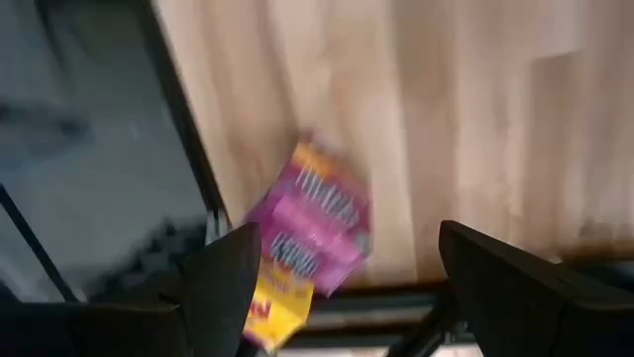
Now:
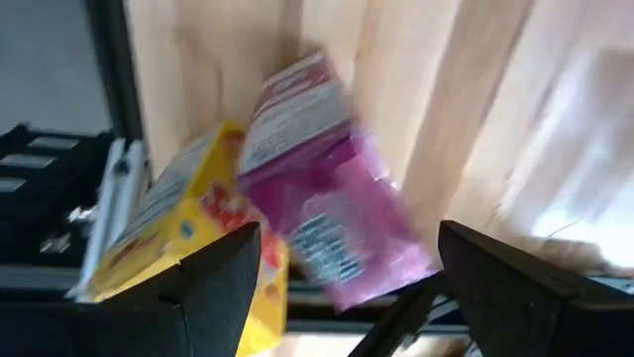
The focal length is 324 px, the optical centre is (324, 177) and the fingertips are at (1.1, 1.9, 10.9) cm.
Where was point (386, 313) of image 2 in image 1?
[416, 328]
